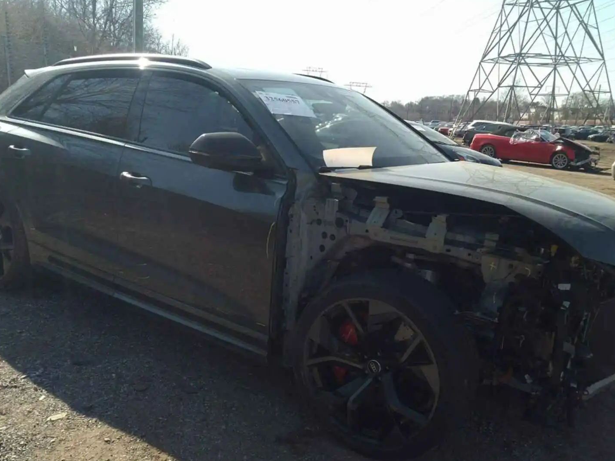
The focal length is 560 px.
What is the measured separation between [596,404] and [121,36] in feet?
98.5

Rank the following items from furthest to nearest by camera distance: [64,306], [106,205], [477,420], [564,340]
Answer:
[64,306] → [106,205] → [477,420] → [564,340]

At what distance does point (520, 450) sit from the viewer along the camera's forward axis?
2.63 meters

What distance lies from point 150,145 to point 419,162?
5.12ft

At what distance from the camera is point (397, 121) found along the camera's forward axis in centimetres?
396

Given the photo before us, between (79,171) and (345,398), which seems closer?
(345,398)

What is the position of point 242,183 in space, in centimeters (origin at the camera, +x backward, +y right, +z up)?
(-279, -32, 23)

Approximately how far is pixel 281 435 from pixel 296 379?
0.89 ft

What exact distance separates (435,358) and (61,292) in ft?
10.3

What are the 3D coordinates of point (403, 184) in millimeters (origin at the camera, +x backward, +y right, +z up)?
(-2407, 417, 202)

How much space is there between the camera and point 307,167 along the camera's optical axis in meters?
2.71

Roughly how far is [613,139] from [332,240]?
126 ft

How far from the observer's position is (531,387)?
7.76ft

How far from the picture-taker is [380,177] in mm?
2549

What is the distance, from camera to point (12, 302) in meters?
4.03

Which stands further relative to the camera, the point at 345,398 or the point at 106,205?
the point at 106,205

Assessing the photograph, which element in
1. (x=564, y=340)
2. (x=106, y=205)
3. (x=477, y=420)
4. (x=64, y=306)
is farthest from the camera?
(x=64, y=306)

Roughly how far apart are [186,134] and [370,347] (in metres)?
1.56

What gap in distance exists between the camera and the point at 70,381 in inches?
120

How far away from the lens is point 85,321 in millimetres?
3801

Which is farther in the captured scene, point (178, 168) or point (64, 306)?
point (64, 306)

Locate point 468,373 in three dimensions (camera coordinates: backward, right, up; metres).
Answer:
(-2.23, 0.65, -0.58)

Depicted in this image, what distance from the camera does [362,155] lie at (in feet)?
9.75
